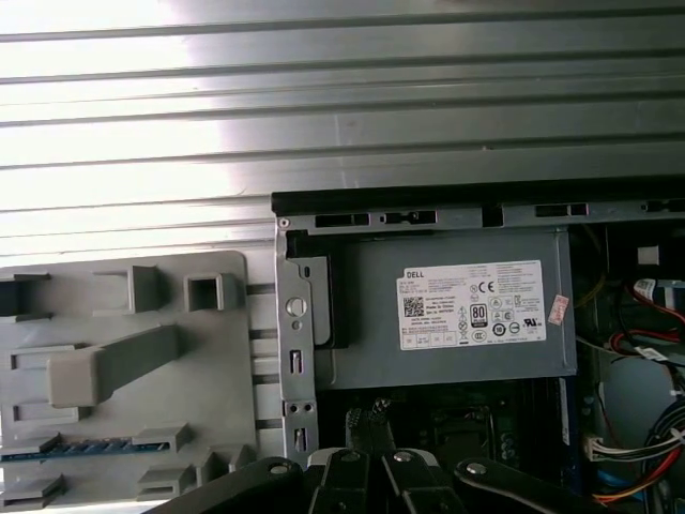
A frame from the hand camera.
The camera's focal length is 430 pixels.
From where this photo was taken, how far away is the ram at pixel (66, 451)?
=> 348 millimetres
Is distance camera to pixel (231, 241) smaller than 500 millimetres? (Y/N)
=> Y
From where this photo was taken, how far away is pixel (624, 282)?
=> 322 millimetres
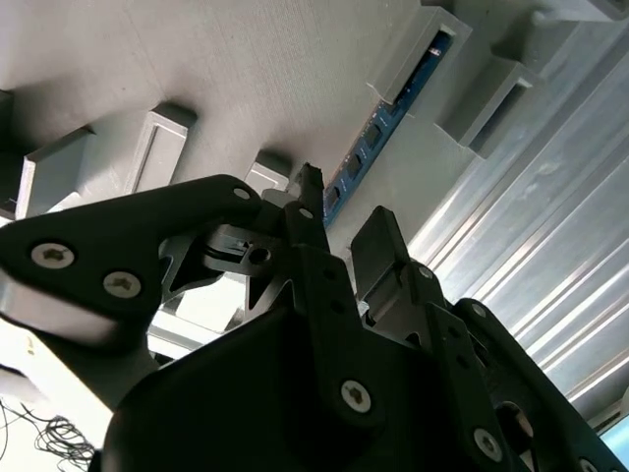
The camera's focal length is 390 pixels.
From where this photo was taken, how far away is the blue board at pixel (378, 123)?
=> 160 millimetres
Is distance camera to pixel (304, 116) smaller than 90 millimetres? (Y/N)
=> N
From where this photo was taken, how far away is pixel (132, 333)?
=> 68 millimetres
